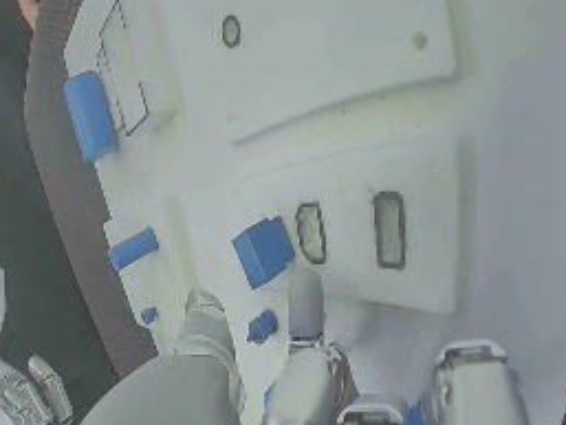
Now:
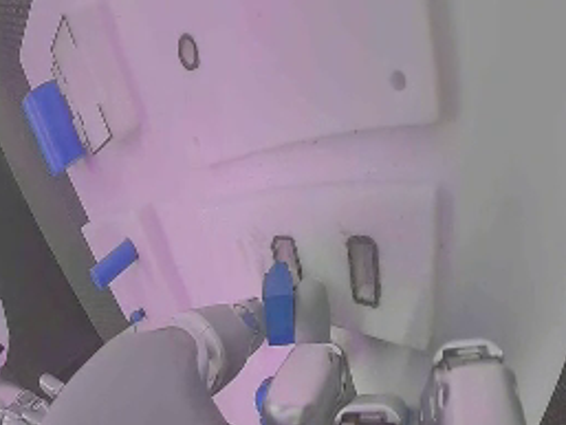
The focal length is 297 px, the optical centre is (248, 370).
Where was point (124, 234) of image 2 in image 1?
[145, 223]
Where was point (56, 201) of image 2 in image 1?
[80, 202]
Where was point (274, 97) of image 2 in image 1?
[307, 66]
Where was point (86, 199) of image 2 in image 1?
[111, 195]
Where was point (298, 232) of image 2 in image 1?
[324, 197]
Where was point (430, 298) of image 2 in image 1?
[455, 252]
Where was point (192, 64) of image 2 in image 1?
[234, 42]
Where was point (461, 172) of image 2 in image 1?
[479, 125]
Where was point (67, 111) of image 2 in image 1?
[105, 99]
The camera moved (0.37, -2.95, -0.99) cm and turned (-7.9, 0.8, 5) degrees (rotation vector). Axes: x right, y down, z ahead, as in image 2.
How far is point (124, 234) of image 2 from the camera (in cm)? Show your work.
Match in image 1: (145, 223)
Lens distortion: too large to triangulate
Depth by eye ≈ 21.3 cm
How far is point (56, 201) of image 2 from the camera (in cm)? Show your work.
Match in image 1: (80, 202)
Lens distortion: too large to triangulate
Depth by eye ≈ 33.9 cm
